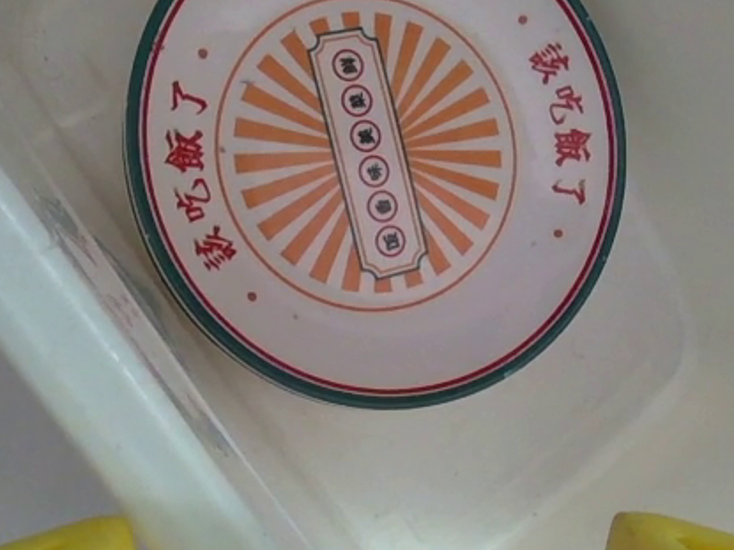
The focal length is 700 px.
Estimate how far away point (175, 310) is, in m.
0.25
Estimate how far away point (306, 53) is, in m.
0.24
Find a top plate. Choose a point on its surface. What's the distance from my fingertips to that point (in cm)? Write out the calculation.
Where the fingertips would meet: pixel (371, 549), depth ≈ 9.4 cm
Top plate: pixel (377, 114), depth ≈ 24.8 cm
Forward = object depth - fingertip depth = 24.8 - 9.4 = 15.4 cm
Right of the fingertips ≈ 0.5 cm
Down from the fingertips ≈ -9.8 cm
Total distance = √(forward² + right² + down²) = √(15.4² + 0.5² + (-9.8)²) = 18.3 cm
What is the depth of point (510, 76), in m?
0.26
